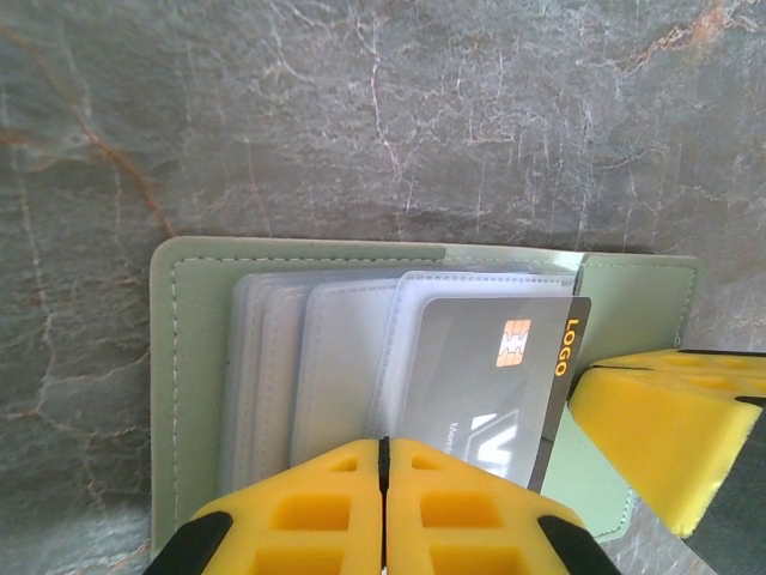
fingertips → the grey card at (x=497, y=377) ... 3.3 cm.
fingertips → the sleeves at (x=345, y=371) ... 2.1 cm.
